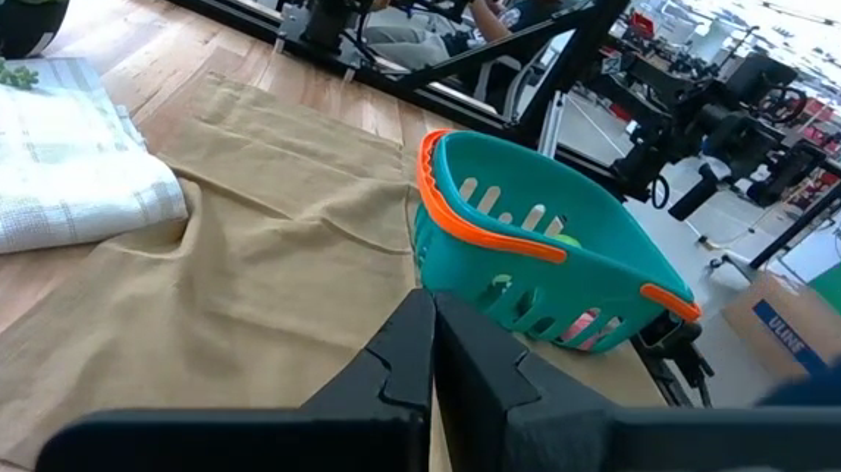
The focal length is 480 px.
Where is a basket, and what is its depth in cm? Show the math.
Pixel: (571, 293)
Edge pixels: (420, 189), (662, 310)
Apparent size = sqrt((662 - 420)^2 + (310 - 189)^2) = 271 px
Actual size: about 20.2 cm
Distance from the camera = focal length * actual size / apparent size = 480 * 20.2 / 271 = 35.8 cm
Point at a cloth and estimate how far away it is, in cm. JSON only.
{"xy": [46, 178], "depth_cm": 27.4}
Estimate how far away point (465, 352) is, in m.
0.075
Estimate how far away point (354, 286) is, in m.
0.350
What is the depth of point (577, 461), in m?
0.042
